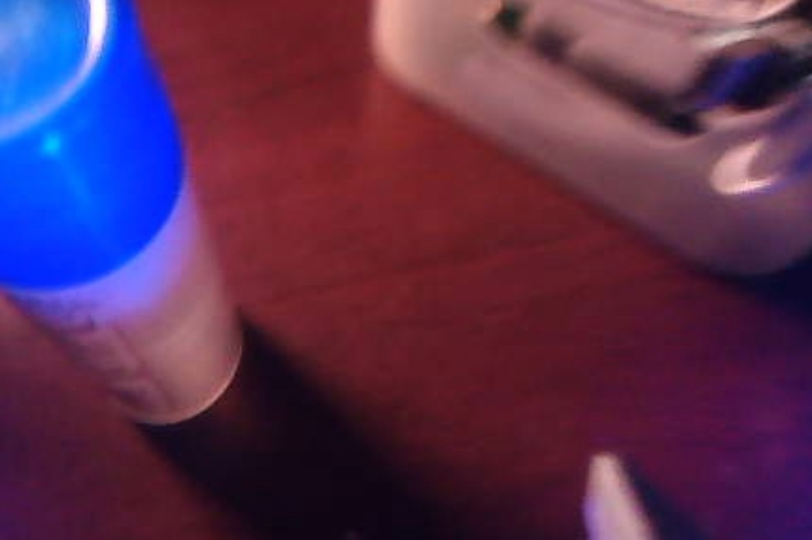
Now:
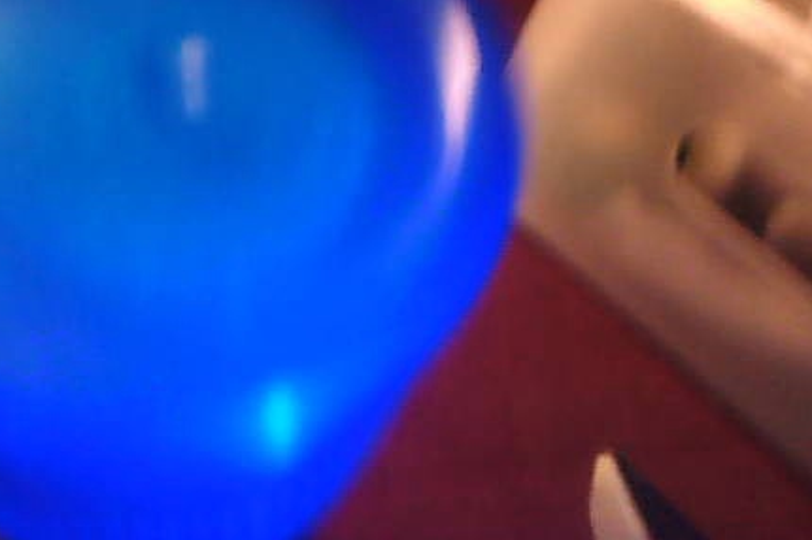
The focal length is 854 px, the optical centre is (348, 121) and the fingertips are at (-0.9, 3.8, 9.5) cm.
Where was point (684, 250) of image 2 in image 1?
[520, 90]
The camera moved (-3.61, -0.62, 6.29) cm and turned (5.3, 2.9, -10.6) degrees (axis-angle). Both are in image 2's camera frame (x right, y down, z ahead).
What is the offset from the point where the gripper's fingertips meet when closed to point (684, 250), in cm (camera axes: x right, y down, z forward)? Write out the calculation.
Match in image 1: (520, 90)
Lens distortion: small
Corrected for the turn = (520, 90) rotated by (-5.3, -2.9, 10.6) degrees = (472, 197)
Shift in x = 472 - 684 = -212 px
Pixels from centre = 472 - 348 = 124 px
Depth = (focal length * move right - pixels from centre * move ahead) / shift = (854 * (-3.61) - 124 * 6.29) / (-212) = (-3082.94 - 779.96) / (-212) = -3862.9 / (-212) = 18.2 cm
Right of the camera = (x - centre x) * depth / focal length = (684 - 348) * 18.2 / 854 = 7.2 cm
Down from the camera = (y - centre y) * depth / focal length = (250 - 121) * 18.2 / 854 = 2.7 cm
Offset = (right, down, depth) - fingertips = (7.2, 2.7, 18.2) - (-0.9, 3.8, 9.5) = (8.1, -1.1, 8.7) cm
Would the fingertips close on that exact spot? no
